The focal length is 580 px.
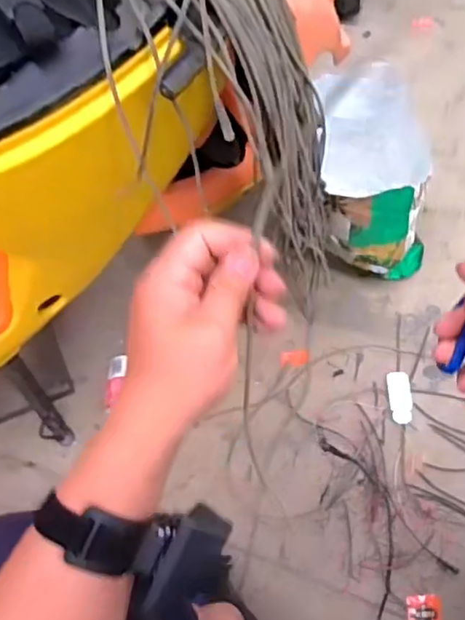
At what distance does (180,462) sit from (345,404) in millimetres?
285

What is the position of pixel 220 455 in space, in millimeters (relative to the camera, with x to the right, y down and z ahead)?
(-21, 238, 932)

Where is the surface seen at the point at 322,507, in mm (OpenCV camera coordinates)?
(138, 313, 867)

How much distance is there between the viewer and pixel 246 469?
3.019 ft

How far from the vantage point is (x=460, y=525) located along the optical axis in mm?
812

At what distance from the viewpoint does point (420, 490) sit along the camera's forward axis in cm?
85.6

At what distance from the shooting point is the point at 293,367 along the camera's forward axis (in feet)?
3.283

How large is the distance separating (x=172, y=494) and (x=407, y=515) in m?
0.375

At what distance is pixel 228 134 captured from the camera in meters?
0.603

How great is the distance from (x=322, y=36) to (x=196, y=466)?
0.670 m

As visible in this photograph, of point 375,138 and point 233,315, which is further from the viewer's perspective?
point 375,138

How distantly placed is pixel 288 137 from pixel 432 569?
0.627 metres

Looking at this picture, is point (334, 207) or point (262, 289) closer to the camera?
point (262, 289)

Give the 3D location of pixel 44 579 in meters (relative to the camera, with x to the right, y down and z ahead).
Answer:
(-0.104, 0.149, 0.317)

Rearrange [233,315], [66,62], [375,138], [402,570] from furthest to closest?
[375,138], [402,570], [66,62], [233,315]

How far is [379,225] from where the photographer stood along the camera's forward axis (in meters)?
0.871

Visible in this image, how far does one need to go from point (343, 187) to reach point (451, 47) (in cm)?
46.8

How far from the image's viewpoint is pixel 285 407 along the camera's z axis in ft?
3.139

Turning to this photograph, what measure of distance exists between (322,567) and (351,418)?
0.819 ft

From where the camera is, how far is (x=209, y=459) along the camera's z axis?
92.8cm

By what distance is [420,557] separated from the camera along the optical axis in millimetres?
801

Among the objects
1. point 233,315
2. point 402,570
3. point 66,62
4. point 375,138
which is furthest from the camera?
point 375,138
